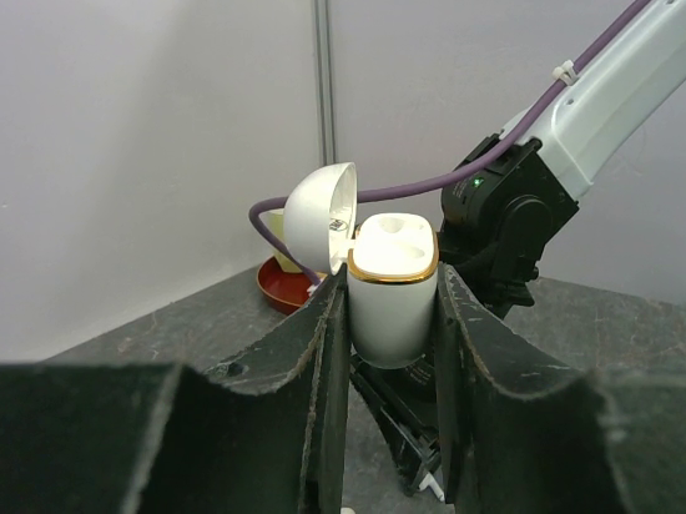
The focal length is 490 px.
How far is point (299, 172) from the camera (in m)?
1.01
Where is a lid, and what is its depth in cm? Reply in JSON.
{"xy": [321, 207], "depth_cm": 11.3}
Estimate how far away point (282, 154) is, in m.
0.96
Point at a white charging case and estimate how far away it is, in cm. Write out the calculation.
Pixel: (389, 257)
Edges: (315, 170), (427, 339)
Size in pixels = √((427 − 315)² + (339 − 170)²) = 203 px
Physical size ≈ 5.1 cm
Depth = focal length × physical size / size in pixels = 490 × 5.1 / 203 = 12.3 cm
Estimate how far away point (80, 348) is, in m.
0.64
